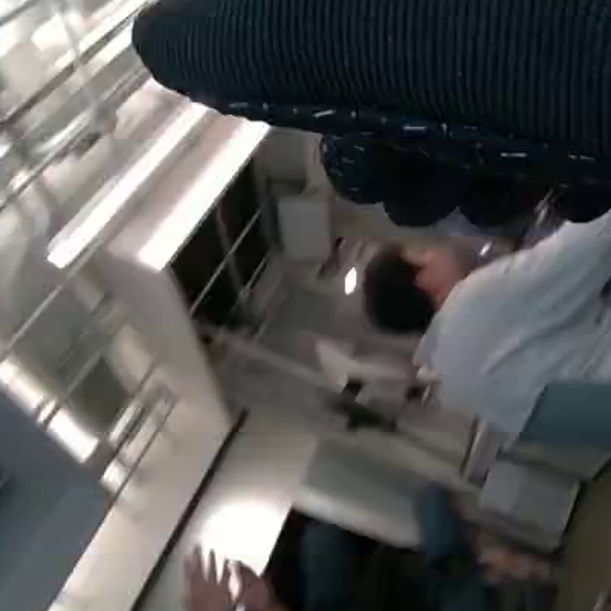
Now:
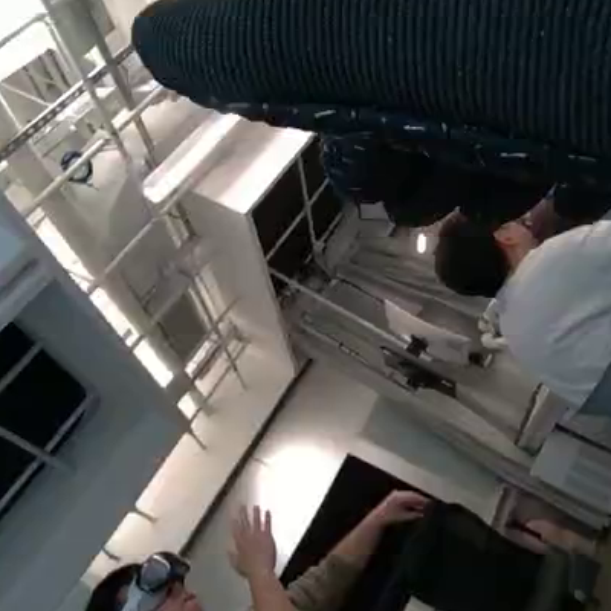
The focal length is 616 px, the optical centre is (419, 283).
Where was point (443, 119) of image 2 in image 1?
on the gripper
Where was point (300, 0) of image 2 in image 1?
on the gripper
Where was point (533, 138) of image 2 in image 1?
on the gripper
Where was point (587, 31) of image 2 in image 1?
on the gripper
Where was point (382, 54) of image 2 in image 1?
on the gripper
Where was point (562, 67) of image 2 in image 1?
on the gripper
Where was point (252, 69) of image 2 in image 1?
on the gripper
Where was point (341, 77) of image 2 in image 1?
on the gripper
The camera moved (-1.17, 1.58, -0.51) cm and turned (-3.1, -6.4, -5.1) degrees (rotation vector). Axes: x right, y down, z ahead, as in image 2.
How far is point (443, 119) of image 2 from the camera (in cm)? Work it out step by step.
Match in image 1: it moves with the camera, so can't triangulate
Estimated depth ≈ 7.1 cm
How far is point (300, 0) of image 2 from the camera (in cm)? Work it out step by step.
Match in image 1: it moves with the camera, so can't triangulate
Estimated depth ≈ 7.3 cm
